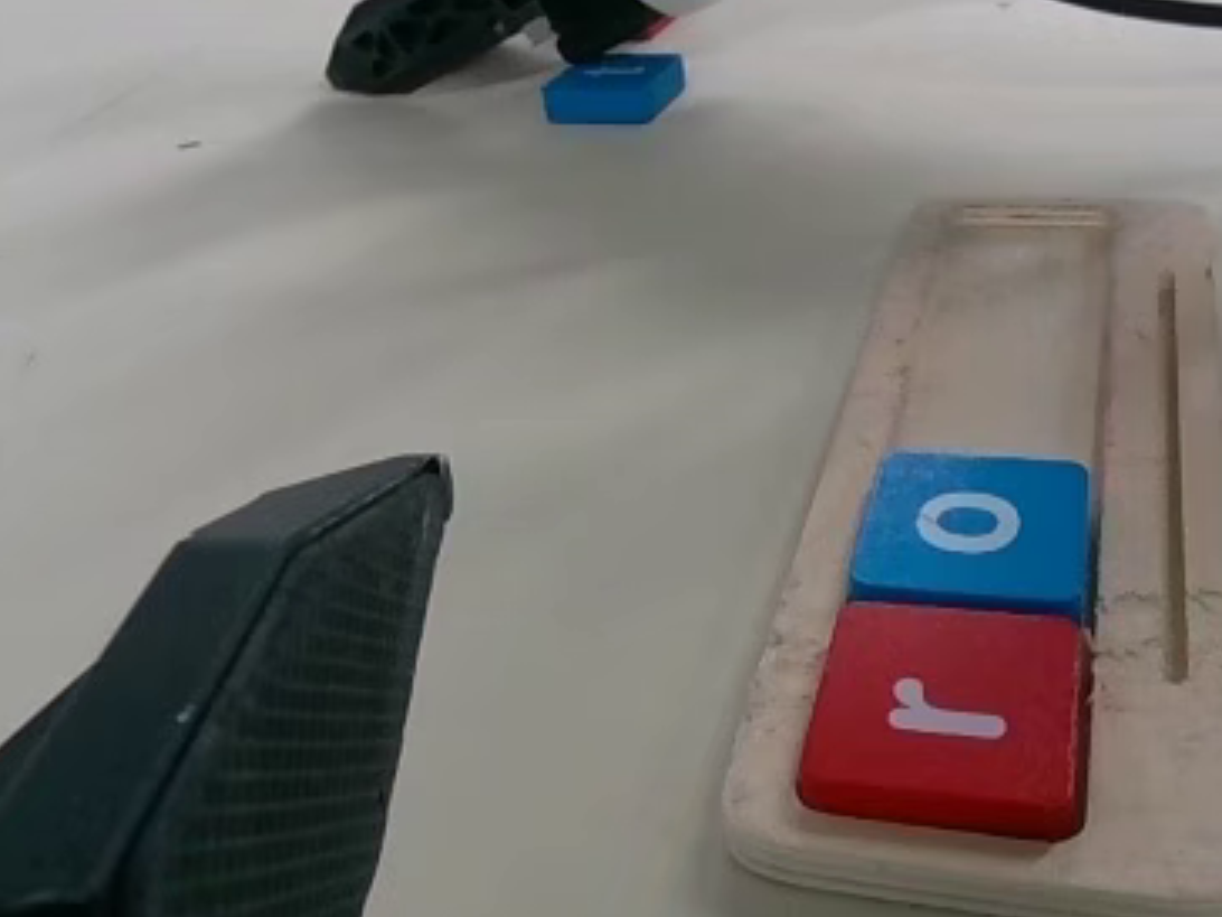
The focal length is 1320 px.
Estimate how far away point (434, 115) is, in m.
0.357
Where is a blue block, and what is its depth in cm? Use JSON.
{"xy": [612, 89], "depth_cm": 33.4}
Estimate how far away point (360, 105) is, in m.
0.370
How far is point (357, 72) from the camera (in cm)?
36.7
